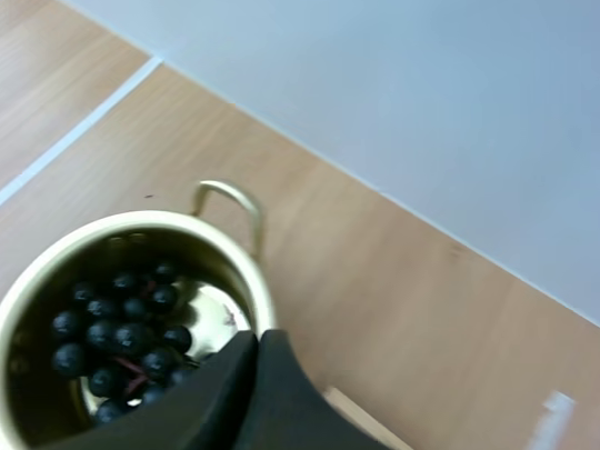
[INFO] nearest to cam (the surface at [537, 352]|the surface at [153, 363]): the surface at [153, 363]
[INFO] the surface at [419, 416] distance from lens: 28.3 cm
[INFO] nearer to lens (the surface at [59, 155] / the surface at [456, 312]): the surface at [456, 312]
